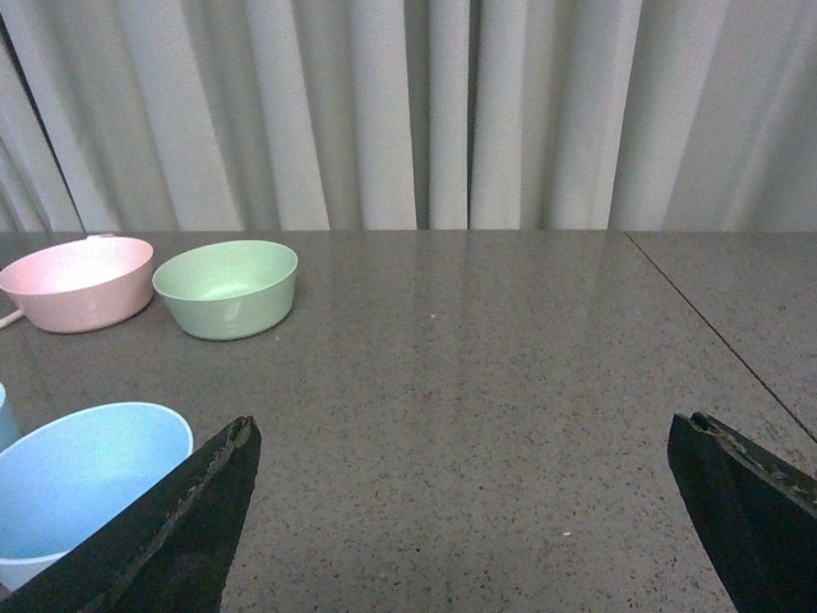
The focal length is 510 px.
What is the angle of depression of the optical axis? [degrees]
29°
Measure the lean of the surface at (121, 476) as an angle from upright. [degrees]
24°
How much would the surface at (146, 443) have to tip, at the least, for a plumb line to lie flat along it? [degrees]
17°
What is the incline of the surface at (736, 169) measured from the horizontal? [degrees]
85°
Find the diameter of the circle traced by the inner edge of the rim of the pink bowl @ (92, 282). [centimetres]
11 centimetres
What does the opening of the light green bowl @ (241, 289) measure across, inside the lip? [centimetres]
11 centimetres
